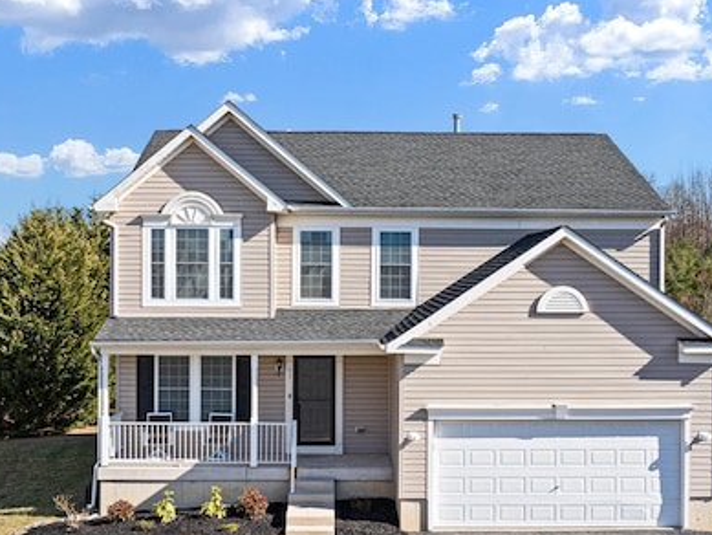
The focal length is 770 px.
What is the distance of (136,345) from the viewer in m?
13.9

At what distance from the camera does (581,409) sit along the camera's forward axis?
12.5 m

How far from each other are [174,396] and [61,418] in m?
8.66

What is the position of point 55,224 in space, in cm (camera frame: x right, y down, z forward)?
(-865, -127, 2292)

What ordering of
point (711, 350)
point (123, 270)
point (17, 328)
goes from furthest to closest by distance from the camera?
point (17, 328) > point (123, 270) > point (711, 350)

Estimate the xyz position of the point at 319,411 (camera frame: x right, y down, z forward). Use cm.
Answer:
(-70, 283, 1541)

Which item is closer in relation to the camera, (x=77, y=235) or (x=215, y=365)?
(x=215, y=365)

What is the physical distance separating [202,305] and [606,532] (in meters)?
8.32

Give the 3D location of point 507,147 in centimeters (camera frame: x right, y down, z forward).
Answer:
(373, -294, 1848)

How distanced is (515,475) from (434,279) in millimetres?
4642

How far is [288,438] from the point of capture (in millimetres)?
14282

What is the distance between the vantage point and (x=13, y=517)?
1390cm

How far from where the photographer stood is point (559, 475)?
1258 centimetres

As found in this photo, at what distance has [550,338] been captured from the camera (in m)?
12.5

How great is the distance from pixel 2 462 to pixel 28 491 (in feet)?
10.1

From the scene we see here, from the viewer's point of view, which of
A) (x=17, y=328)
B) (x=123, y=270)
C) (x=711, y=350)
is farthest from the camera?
(x=17, y=328)

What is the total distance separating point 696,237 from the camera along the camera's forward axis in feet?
202

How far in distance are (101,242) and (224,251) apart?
12.8 m

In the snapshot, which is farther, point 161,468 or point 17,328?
point 17,328

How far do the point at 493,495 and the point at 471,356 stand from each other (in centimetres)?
230

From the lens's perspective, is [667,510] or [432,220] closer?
[667,510]

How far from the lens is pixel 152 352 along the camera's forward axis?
1412cm

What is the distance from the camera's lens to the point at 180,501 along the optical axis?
13845 mm
